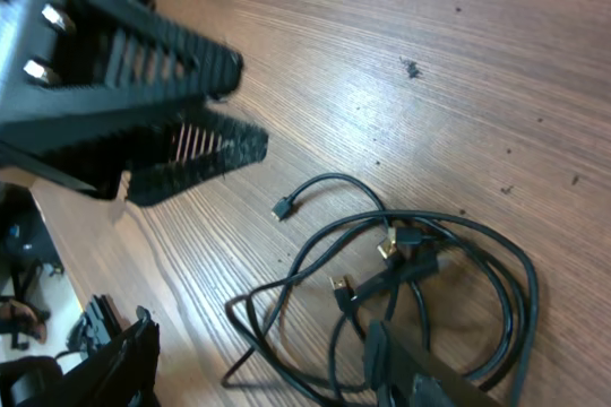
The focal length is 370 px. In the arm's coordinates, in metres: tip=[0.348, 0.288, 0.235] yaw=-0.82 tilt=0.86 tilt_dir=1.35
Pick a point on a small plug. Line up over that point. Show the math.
Small plug: pixel (284, 207)
Spot straight below the gripper: (435, 309)
Error right in the picture ≈ -0.138 m
Error up in the picture ≈ 0.103 m
Picture right, in the arm's axes = (cos(yaw), sin(yaw)) = (cos(-0.82), sin(-0.82)) = (0.682, -0.731)
Picture up, in the arm's axes = (-sin(yaw), cos(yaw)) = (0.731, 0.682)
Move = error right · picture right + error up · picture up = -0.138 · (0.682, -0.731) + 0.103 · (0.731, 0.682) = (-0.019, 0.171) m
Target = tip + move = (0.348, 0.288) + (-0.019, 0.171) = (0.329, 0.459) m
Distance to move = √((-0.019)² + 0.171²) = 0.172 m
Lined up before the move (within 0.02 m)? 0.172 ≥ 0.02, so no
